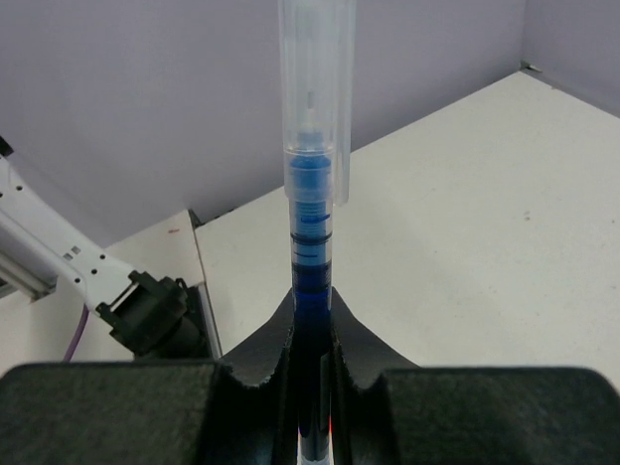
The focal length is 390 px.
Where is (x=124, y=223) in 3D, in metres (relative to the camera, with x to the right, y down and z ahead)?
(-0.337, -0.017, 0.715)

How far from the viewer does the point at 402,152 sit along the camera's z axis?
694 millimetres

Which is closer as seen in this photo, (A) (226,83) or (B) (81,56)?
(B) (81,56)

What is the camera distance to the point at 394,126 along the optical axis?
79.2 cm

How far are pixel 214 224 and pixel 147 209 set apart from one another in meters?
0.124

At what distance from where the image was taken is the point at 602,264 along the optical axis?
456 mm

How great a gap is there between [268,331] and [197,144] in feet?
2.055

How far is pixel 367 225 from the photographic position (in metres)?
0.606

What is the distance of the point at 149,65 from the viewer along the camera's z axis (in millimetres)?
573

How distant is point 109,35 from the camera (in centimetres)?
53.3

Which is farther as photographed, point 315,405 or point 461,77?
point 461,77

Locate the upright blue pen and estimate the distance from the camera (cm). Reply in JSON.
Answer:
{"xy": [312, 194], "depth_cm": 8.0}

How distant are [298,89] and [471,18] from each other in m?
0.787

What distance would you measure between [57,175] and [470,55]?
0.766m

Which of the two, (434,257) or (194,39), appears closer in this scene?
(434,257)

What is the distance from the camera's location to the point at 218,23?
570 millimetres

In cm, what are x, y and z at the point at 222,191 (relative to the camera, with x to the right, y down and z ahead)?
(-16.6, -7.8, 74.5)

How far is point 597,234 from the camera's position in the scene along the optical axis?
0.482 m
